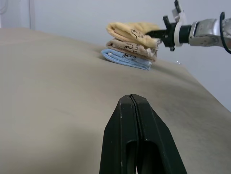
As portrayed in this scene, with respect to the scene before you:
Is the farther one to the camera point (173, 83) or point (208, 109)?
point (173, 83)

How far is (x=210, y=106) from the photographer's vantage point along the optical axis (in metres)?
0.290

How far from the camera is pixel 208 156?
0.163m

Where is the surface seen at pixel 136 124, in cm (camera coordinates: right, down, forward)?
(0.9, 1.6, 6.4)

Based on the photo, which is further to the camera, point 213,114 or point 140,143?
point 213,114

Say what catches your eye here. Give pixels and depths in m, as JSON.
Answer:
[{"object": "folded towel", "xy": [131, 30], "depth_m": 0.398}]

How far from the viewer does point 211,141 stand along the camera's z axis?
0.187m

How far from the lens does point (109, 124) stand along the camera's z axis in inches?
2.71

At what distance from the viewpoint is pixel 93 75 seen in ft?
0.996

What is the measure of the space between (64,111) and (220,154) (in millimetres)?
198

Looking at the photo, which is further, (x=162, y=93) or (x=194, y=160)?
(x=162, y=93)

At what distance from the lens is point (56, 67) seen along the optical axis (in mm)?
301

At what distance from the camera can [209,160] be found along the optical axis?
157 mm

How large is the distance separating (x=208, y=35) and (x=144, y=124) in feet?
1.185

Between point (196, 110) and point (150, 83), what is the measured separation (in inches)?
4.39

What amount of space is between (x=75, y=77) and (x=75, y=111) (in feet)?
0.351

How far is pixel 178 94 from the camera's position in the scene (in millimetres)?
313

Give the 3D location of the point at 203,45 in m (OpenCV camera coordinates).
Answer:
(0.224, -0.107, 0.356)
